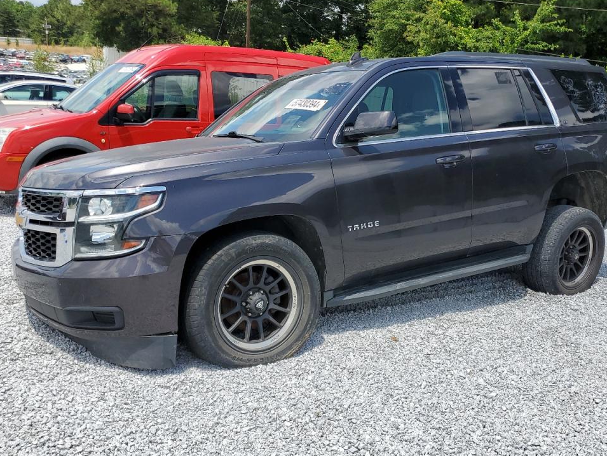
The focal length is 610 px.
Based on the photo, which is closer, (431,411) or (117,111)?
(431,411)

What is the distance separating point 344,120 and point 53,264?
6.62ft

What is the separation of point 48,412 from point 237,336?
1.13 m

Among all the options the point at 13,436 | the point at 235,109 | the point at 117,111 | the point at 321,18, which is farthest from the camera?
the point at 321,18

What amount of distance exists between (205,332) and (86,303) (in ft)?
2.21

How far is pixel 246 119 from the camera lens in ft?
15.4

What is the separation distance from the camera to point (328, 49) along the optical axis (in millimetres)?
28062

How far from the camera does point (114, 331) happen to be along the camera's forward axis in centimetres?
352

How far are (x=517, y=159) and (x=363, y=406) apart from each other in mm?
2431

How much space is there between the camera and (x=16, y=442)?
299 centimetres

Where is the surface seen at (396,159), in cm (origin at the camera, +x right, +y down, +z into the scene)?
(64, -47, 420)

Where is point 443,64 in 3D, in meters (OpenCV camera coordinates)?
(1.06, -1.23, 4.59)

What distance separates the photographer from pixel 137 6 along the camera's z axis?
44231 mm

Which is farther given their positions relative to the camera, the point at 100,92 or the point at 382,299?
the point at 100,92

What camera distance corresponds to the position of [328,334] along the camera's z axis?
4.39 m

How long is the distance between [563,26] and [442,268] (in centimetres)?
2793

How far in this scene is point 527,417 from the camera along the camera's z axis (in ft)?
10.8

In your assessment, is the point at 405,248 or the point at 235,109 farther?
the point at 235,109

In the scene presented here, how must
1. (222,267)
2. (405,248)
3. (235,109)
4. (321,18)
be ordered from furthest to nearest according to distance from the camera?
(321,18) → (235,109) → (405,248) → (222,267)

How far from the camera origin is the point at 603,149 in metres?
5.27

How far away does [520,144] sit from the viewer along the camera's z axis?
4761 millimetres

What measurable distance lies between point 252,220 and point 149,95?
4.68m

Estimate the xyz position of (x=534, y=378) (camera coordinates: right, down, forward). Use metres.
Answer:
(1.43, 0.93, 3.73)
